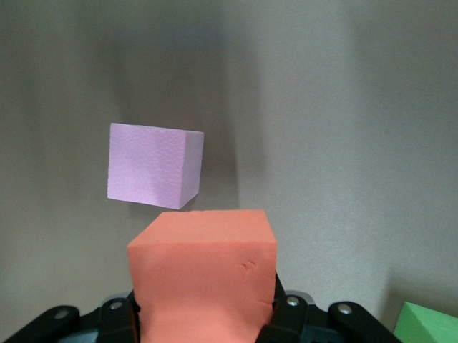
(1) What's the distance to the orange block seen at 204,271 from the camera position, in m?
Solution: Depth: 0.113 m.
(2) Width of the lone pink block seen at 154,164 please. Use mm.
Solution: About 79 mm.
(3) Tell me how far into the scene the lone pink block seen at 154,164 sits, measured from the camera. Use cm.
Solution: It's 20.7 cm away.
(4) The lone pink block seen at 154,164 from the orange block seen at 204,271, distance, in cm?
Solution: ~11.5 cm
